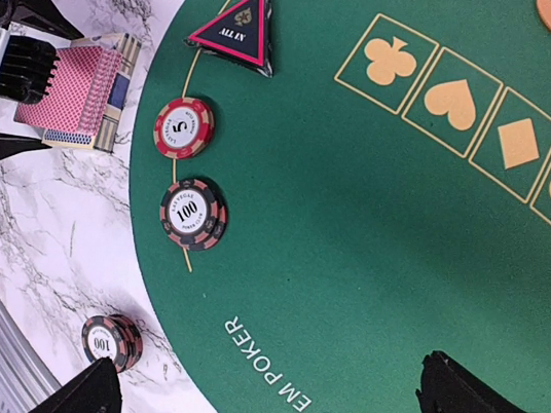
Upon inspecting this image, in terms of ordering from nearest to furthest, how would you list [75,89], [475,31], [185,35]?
[475,31], [75,89], [185,35]

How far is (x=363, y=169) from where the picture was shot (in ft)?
0.626

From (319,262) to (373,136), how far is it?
0.077 metres

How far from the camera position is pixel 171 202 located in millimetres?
212

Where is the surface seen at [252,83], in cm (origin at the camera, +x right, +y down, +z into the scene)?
(-1.4, -7.6, 21.2)

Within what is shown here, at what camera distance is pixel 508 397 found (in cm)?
15.7

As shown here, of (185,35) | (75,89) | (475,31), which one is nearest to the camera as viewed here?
(475,31)

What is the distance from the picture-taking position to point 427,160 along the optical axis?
0.182 m

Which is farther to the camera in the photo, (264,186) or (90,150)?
(90,150)

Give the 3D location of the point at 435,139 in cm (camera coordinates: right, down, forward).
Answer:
(8.9, -3.7, 18.2)

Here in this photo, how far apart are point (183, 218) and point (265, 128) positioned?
0.073 m

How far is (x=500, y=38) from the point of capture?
6.81 inches

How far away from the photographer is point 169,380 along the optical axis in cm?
21.5

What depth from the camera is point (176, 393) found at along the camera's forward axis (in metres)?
0.212

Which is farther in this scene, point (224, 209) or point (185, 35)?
point (185, 35)

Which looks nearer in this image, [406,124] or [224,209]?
[406,124]

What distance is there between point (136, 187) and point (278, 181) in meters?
0.099

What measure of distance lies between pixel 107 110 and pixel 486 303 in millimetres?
269

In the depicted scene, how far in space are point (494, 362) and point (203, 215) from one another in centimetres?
19.3

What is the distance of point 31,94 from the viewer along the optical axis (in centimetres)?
14.9

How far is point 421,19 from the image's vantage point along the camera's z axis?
0.187 metres

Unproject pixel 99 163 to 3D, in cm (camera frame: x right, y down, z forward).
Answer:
(-13.2, -3.2, 24.2)

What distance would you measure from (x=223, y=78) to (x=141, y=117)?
66 mm
